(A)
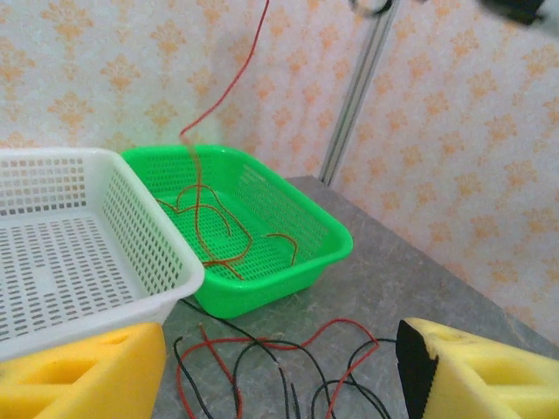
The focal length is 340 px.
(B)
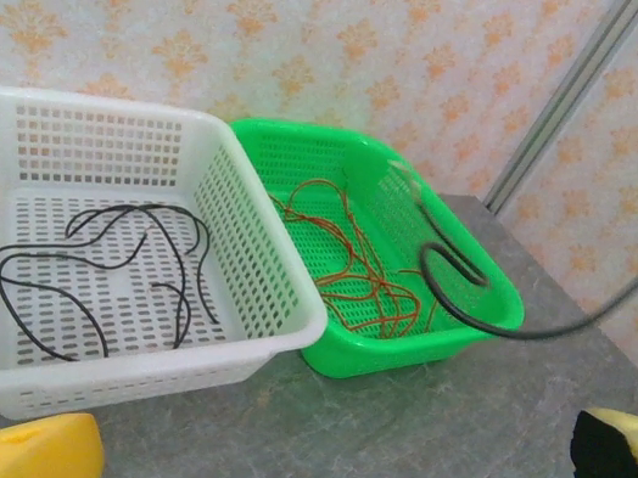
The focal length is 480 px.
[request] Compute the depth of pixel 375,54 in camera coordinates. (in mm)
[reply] About 642 millimeters
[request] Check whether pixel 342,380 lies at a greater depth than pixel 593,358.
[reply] No
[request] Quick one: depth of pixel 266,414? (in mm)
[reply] About 414 millimeters
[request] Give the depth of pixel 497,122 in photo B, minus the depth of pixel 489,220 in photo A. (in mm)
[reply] 125 millimeters
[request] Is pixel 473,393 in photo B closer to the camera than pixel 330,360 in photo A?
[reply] No
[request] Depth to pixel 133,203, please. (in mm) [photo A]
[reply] About 477 millimeters
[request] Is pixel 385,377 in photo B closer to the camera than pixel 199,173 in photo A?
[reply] Yes
